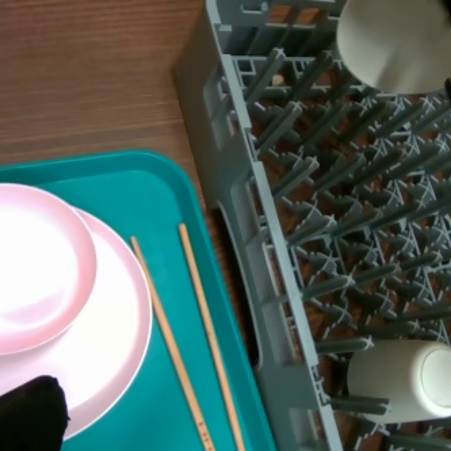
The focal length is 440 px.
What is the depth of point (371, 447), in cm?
42.6
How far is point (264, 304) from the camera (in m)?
0.367
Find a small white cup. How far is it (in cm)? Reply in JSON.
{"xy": [408, 371], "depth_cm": 34.1}
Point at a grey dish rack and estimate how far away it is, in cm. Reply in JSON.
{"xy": [354, 161], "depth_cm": 45.5}
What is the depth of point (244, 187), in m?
0.361
